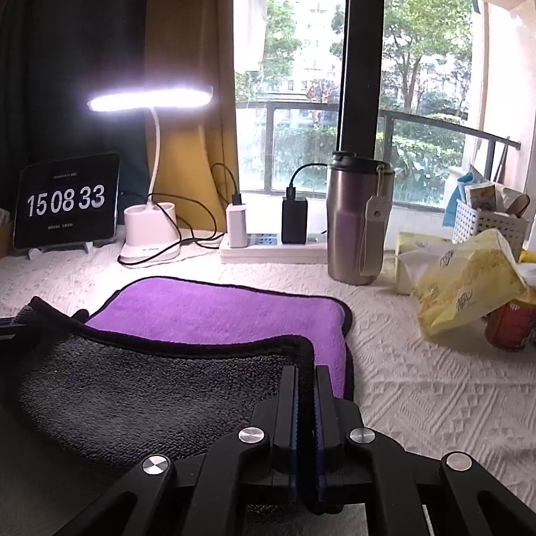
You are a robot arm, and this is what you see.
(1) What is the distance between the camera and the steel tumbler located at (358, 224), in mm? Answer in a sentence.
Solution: Measured from the camera, the steel tumbler located at (358, 224) is 366 mm away.
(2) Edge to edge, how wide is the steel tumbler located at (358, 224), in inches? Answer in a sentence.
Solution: The steel tumbler located at (358, 224) is approximately 3.1 in in width.
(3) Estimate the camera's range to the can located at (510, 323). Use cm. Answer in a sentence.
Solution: The range from the camera to the can located at (510, 323) is 27.1 cm.
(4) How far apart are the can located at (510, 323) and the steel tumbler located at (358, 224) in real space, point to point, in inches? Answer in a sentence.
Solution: The straight-line distance between the can located at (510, 323) and the steel tumbler located at (358, 224) is 8.2 in.
